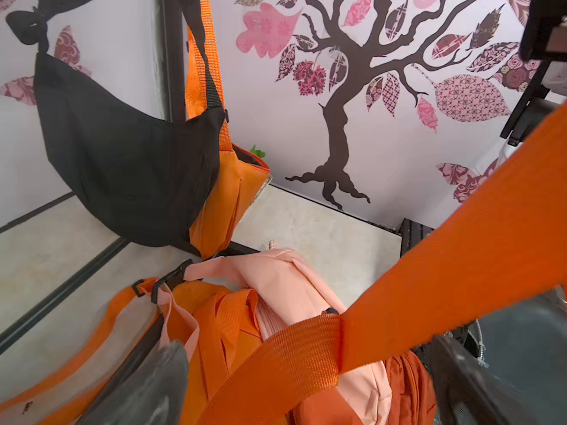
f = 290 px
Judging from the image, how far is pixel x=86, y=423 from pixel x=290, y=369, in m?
~0.087 m

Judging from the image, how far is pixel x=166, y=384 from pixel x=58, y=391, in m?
~0.404 m

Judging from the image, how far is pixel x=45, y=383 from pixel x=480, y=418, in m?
~0.491 m

